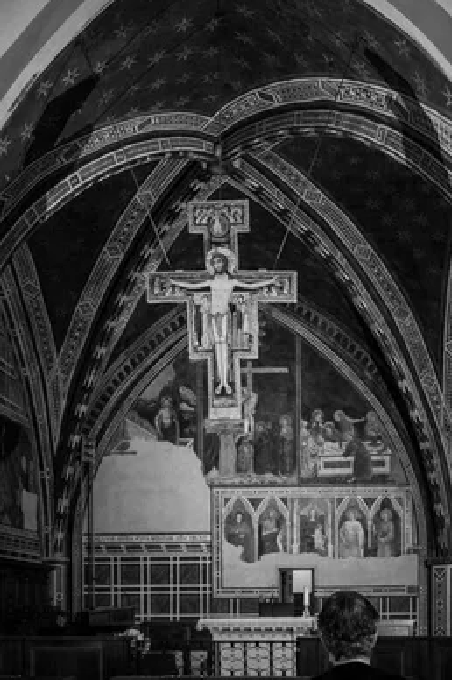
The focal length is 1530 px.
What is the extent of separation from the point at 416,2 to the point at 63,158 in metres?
4.67

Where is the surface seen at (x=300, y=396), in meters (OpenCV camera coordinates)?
(1.12, 0.86, 23.11)

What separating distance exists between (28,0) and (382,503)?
40.0 feet

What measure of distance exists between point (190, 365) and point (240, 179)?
16.5ft

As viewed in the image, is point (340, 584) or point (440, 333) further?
point (340, 584)

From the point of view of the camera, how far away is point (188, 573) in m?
22.9

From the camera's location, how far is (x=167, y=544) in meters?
23.0

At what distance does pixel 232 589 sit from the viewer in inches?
893

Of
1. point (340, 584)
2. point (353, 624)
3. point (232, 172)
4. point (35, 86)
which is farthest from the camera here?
point (340, 584)

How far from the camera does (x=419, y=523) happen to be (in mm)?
22323

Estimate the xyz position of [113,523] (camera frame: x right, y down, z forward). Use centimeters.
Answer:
(-170, 276, 2309)

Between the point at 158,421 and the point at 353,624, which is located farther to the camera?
the point at 158,421

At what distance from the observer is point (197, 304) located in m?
15.1

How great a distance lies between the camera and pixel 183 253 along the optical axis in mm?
22123

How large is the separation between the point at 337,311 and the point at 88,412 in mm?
3890

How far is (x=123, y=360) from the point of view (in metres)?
23.1

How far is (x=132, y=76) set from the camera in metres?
15.1

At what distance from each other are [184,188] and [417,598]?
740 cm

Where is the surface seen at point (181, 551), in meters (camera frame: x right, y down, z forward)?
(-0.67, 3.17, 23.01)

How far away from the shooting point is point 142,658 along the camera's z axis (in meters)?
17.8

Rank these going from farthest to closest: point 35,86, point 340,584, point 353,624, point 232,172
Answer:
point 340,584 → point 232,172 → point 35,86 → point 353,624

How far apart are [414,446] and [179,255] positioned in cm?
433

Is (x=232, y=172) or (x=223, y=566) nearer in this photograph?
(x=232, y=172)
